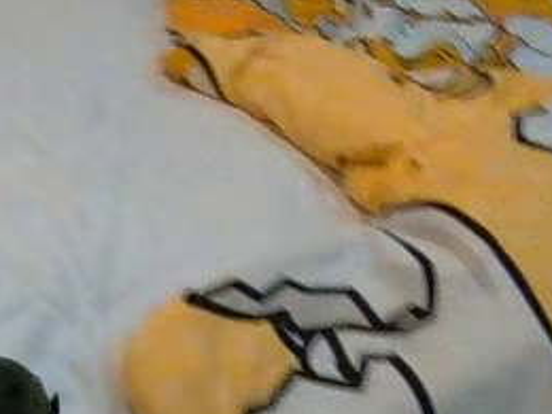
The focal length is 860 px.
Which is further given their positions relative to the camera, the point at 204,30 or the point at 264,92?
the point at 204,30

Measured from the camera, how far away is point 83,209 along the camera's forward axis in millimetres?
492

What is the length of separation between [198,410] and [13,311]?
0.10 metres

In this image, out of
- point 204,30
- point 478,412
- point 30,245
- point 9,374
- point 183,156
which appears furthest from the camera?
point 204,30

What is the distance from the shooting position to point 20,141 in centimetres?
55.1

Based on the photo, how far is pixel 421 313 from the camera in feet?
1.39

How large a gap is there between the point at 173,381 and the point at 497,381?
15.2cm

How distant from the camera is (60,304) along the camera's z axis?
41.9 cm

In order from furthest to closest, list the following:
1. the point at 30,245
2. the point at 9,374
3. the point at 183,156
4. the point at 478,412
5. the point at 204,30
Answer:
the point at 204,30 > the point at 183,156 > the point at 30,245 > the point at 478,412 > the point at 9,374

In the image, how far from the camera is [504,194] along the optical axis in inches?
18.43

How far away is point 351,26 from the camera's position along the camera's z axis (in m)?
0.83

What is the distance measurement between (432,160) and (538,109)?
0.08 m

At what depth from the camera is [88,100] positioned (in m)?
0.62

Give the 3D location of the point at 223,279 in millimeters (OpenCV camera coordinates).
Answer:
(-28, 39, 456)

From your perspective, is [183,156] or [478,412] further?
[183,156]

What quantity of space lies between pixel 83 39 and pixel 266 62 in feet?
0.57

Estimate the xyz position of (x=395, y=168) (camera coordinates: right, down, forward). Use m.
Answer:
(0.073, -0.022, 0.535)

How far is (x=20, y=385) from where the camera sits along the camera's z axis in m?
0.09

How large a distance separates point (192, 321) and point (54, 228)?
10.9 centimetres

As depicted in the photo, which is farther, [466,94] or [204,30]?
[204,30]

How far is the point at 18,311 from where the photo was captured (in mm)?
412

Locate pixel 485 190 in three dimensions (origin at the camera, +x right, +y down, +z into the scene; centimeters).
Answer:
(11.2, -0.8, 47.1)

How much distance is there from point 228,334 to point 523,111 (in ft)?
0.79
